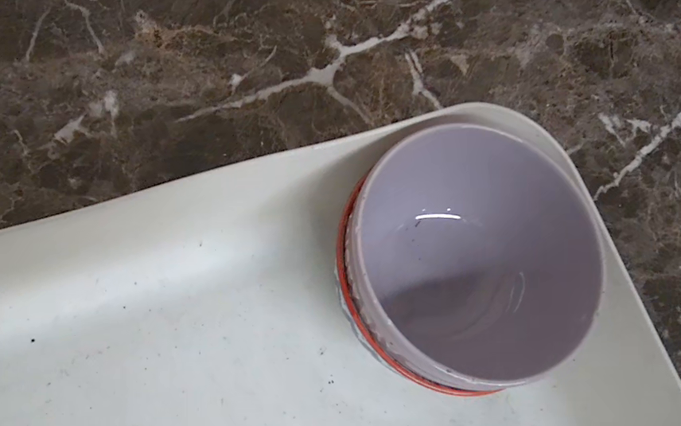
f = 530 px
depth check: the point at (626, 2) vs the point at (144, 76), which is farther
=> The point at (626, 2) is deeper.
depth check: the point at (93, 375) vs the point at (241, 75), which is farther
=> The point at (241, 75) is deeper.
depth check: the point at (84, 36) vs the point at (589, 306), which is farther
=> The point at (84, 36) is deeper.
Camera-to-point at (393, 238) range?
=> 28.0 cm from the camera.
I want to know how far the point at (393, 238) is from the point at (241, 75).
=> Just about 14.0 cm.
